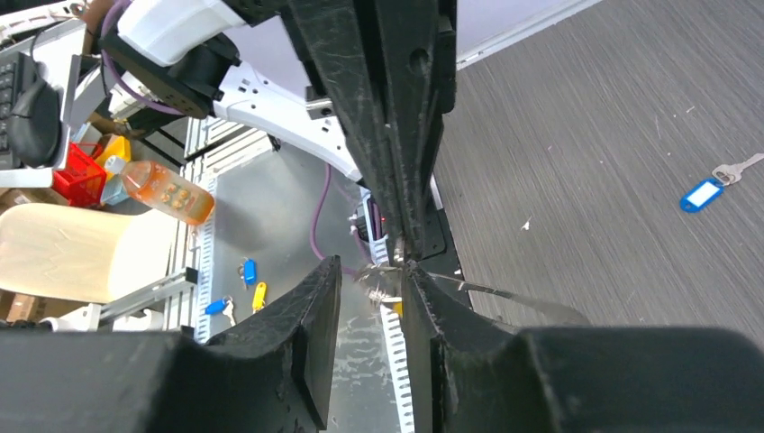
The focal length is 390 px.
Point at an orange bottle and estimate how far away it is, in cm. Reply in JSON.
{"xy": [155, 185], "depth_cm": 70.6}
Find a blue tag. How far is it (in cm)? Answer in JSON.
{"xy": [709, 188], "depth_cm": 43.6}
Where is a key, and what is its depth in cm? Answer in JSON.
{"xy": [728, 173], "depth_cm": 43.6}
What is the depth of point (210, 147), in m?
0.925
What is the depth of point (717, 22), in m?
0.510
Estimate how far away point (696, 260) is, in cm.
41.9
